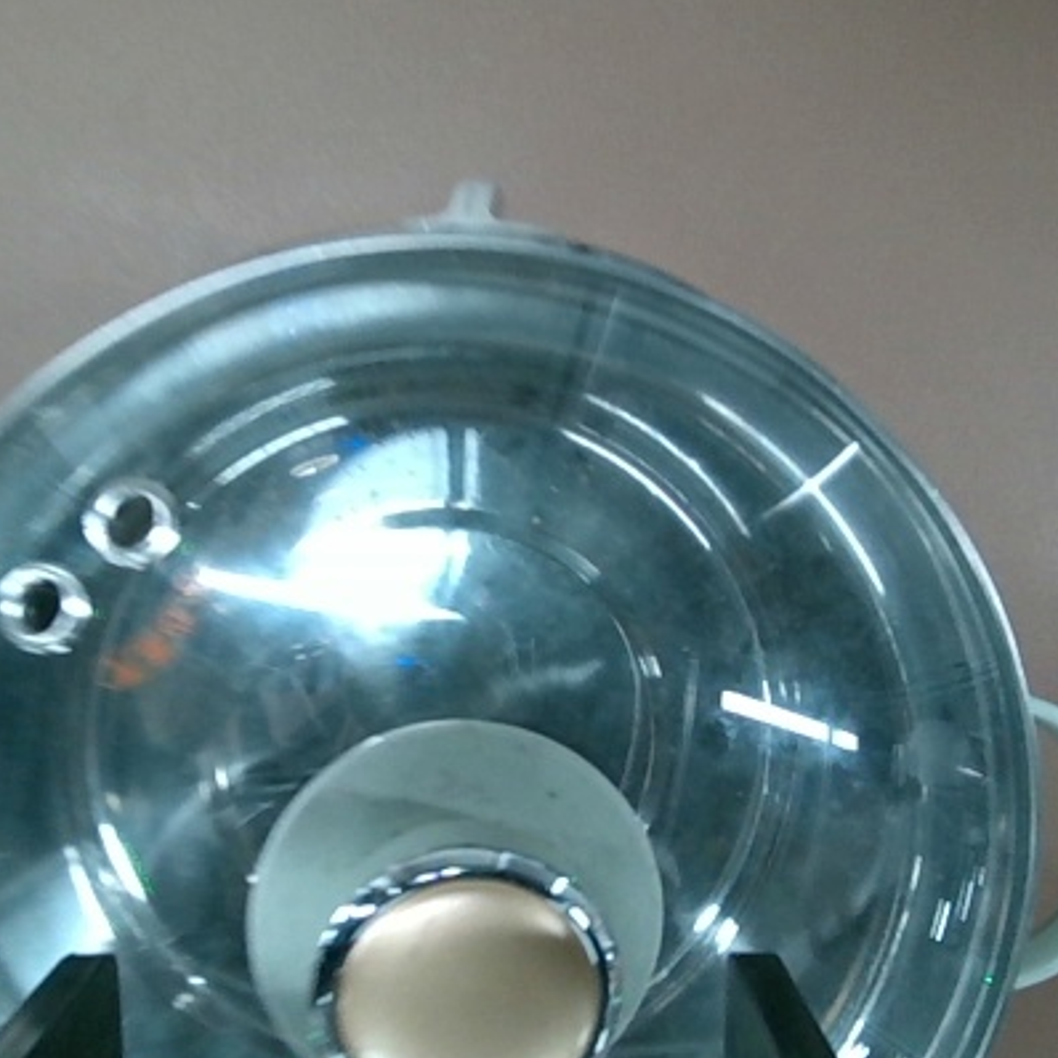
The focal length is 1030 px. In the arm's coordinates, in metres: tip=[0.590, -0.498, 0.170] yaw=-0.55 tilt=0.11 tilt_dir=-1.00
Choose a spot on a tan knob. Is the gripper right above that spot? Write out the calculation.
Tan knob: pixel (461, 998)
Where the gripper would land: (424, 975)
Gap right in the image ≈ 0.005 m
Gap up in the image ≈ 0.005 m, ignoring height (the point only appears below the landing spot because of the viewpoint)
Image right, in the arm's axes = (cos(yaw), sin(yaw)) = (cos(-0.55), sin(-0.55)) = (0.853, -0.523)
Image up, in the arm's axes = (-sin(yaw), cos(yaw)) = (0.523, 0.853)
Move = gap right · image right + gap up · image up = 0.005 · (0.853, -0.523) + 0.005 · (0.523, 0.853) = (0.007, 0.002) m
New position = tip + move = (0.590, -0.498) + (0.007, 0.002) = (0.597, -0.496) m
Length of the move = √(0.007² + 0.002²) = 0.007 m
Lined up (within 0.02 m)? 0.007 < 0.02, so yes
